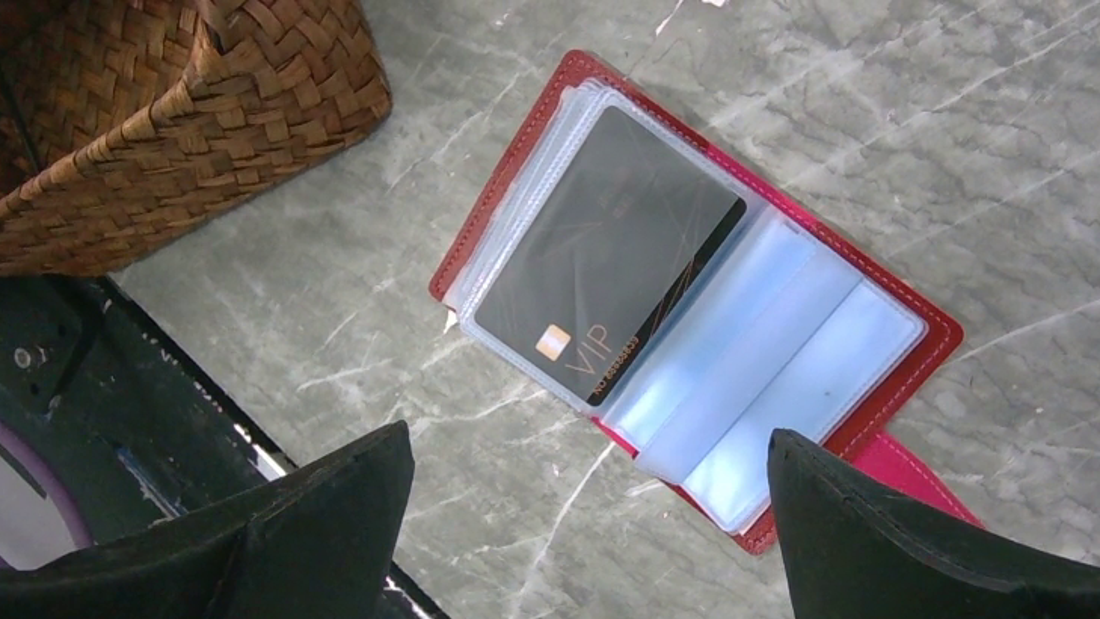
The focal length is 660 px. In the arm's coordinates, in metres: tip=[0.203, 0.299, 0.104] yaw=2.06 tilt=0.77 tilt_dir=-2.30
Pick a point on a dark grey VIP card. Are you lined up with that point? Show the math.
Dark grey VIP card: at (608, 257)
Spot straight below the gripper: (670, 377)
Gap right in the picture ≈ -0.019 m
Gap up in the picture ≈ 0.041 m
Picture right, in the arm's axes = (cos(yaw), sin(yaw)) = (cos(2.06), sin(2.06)) = (-0.470, 0.883)
Picture up, in the arm's axes = (-sin(yaw), cos(yaw)) = (-0.883, -0.470)
Move = gap right * picture right + gap up * picture up = -0.019 * (-0.470, 0.883) + 0.041 * (-0.883, -0.470) = (-0.027, -0.036) m
Goal = tip + move = (0.203, 0.299) + (-0.027, -0.036) = (0.176, 0.263) m
Length of the move = sqrt((-0.027)^2 + (-0.036)^2) = 0.045 m
Lined up (within 0.02 m)? 0.045 >= 0.02, so no
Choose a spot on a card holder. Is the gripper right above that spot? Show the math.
Card holder: at (925, 323)
Spot straight below the gripper: (670, 377)
Gap right in the picture ≈ 0.078 m
Gap up in the picture ≈ 0.021 m
Picture right, in the arm's axes = (cos(yaw), sin(yaw)) = (cos(2.06), sin(2.06)) = (-0.470, 0.883)
Picture up, in the arm's axes = (-sin(yaw), cos(yaw)) = (-0.883, -0.470)
Move = gap right * picture right + gap up * picture up = 0.078 * (-0.470, 0.883) + 0.021 * (-0.883, -0.470) = (-0.055, 0.059) m
Goal = tip + move = (0.203, 0.299) + (-0.055, 0.059) = (0.148, 0.358) m
Length of the move = sqrt((-0.055)^2 + 0.059^2) = 0.081 m
Lined up (within 0.02 m)? 0.081 >= 0.02, so no
